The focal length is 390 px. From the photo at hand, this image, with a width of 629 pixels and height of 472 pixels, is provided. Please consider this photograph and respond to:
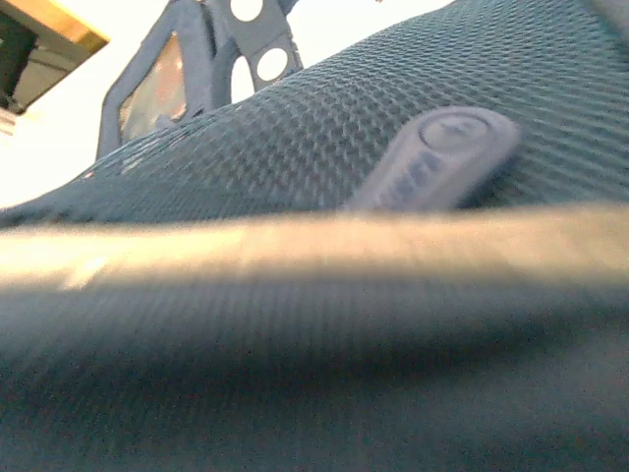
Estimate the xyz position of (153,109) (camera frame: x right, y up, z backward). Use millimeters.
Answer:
(-101, 79, -246)

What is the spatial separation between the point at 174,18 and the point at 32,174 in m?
0.407

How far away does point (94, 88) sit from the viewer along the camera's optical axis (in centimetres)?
49.3

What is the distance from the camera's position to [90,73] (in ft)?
1.681

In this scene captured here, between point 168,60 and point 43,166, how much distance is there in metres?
0.378

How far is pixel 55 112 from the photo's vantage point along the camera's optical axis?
1.798 feet

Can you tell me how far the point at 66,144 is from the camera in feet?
1.630

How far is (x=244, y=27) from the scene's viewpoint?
17.3cm

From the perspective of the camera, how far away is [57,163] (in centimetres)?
49.6

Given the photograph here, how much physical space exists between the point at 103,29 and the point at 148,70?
1.345 ft

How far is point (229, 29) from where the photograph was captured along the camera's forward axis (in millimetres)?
179

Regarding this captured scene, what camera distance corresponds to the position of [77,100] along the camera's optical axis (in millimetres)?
516

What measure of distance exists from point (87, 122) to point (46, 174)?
0.098 m

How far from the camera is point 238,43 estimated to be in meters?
0.175

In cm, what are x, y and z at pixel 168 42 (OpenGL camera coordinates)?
(-9.8, 13.0, -26.1)

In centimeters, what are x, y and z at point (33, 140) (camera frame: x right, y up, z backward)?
(-41.1, 13.8, -56.6)
